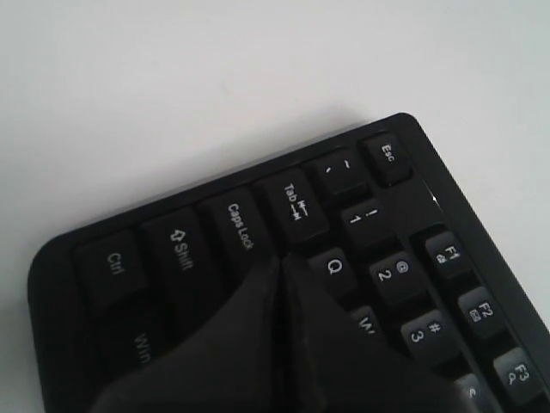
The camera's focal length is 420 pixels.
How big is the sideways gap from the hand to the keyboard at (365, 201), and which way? right: 28 mm
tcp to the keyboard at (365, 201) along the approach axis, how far ~27 mm
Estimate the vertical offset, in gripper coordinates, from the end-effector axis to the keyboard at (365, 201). up: 22 mm
